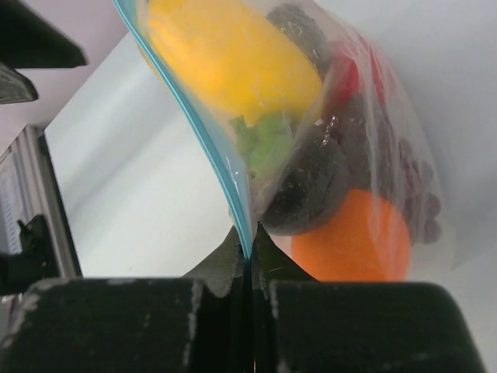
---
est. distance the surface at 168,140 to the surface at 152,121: 4.7 centimetres
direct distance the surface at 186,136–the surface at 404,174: 27.5 centimetres
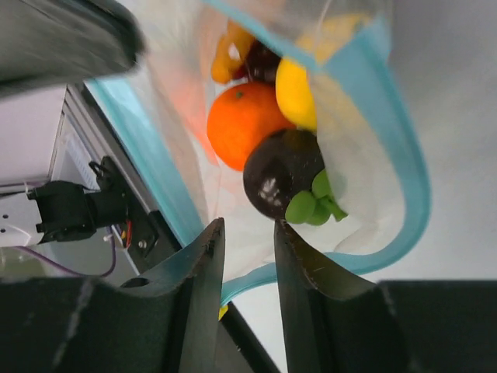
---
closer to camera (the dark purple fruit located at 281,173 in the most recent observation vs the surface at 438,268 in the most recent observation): the dark purple fruit located at 281,173 in the most recent observation
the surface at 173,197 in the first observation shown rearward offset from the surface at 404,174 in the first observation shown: 14.2 centimetres
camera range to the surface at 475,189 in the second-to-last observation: 25.6 centimetres
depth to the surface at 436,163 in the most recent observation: 24.7 centimetres
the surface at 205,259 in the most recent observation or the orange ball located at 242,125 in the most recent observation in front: the surface at 205,259 in the most recent observation
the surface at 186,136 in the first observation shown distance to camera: 41.5 centimetres
